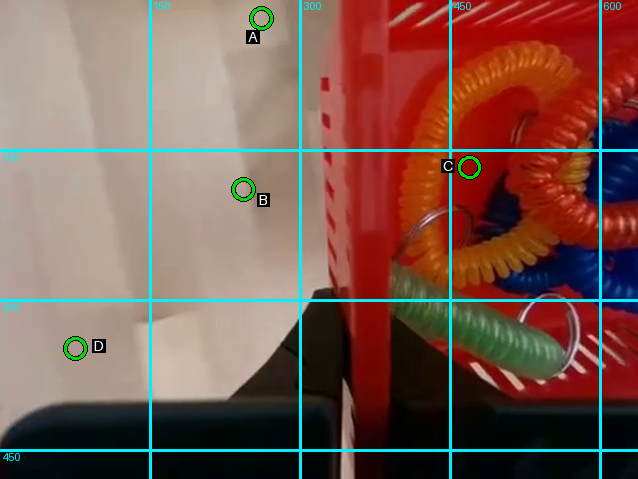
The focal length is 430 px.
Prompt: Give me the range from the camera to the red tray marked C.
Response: 16.9 centimeters

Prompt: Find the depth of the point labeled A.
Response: 29.3 centimeters

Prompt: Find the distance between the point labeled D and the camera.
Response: 28.0 centimeters

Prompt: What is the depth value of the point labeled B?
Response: 29.9 centimeters

